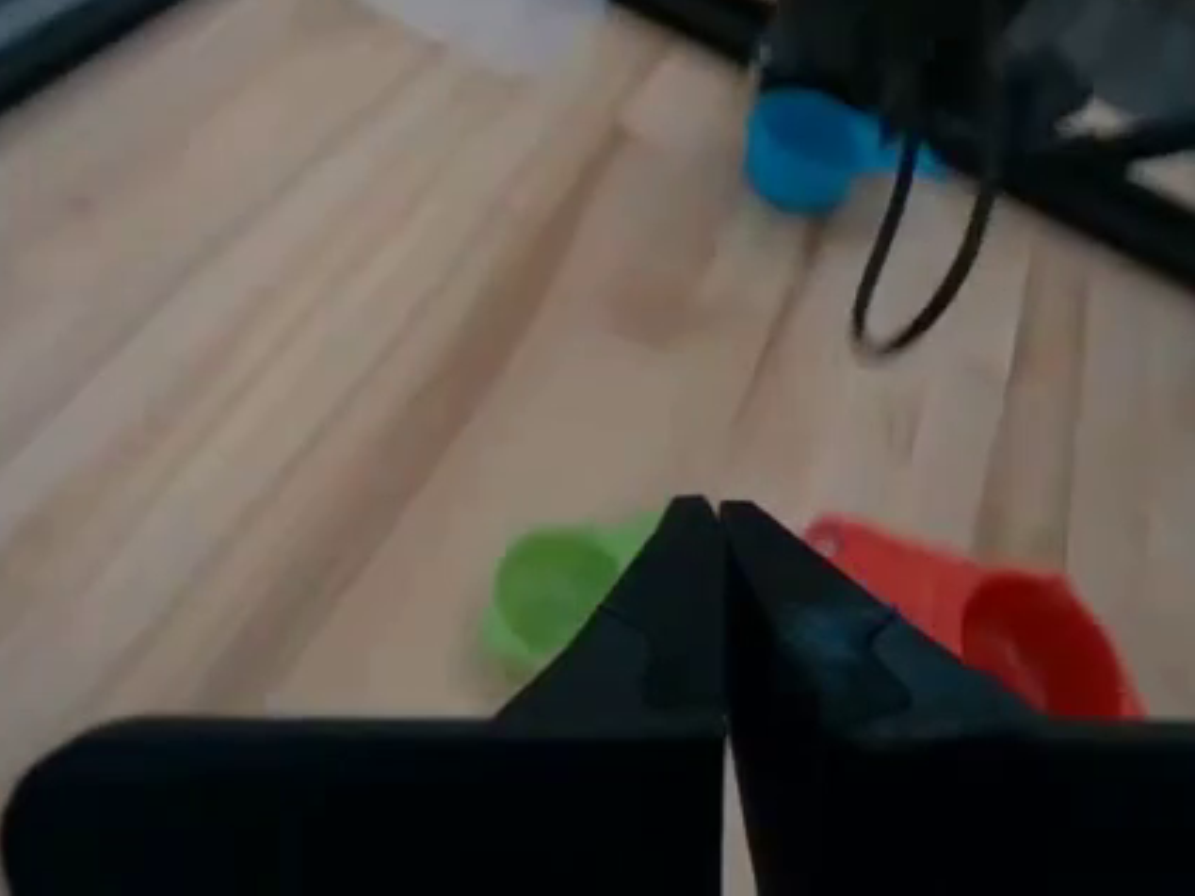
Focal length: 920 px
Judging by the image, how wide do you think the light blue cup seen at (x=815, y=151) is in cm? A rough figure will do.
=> About 7 cm.
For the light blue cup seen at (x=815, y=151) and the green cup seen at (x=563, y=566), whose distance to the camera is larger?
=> The light blue cup is more distant.
